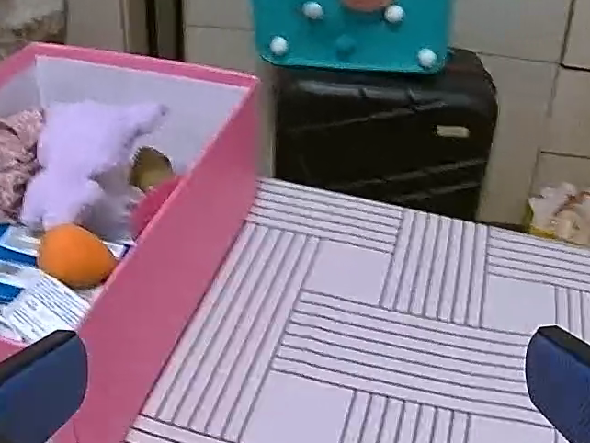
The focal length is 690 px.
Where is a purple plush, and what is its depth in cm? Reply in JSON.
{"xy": [81, 160], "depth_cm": 44.9}
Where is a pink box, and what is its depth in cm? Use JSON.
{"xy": [159, 279], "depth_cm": 36.6}
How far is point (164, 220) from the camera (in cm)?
35.6
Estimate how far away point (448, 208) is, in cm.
111.9
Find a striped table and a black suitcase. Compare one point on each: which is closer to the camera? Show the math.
Striped table: pixel (389, 353), depth ~ 42.4 cm
Black suitcase: pixel (389, 132), depth ~ 104.8 cm
Comparison: 42.4 < 104.8
Closer: striped table
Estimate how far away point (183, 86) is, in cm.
51.1
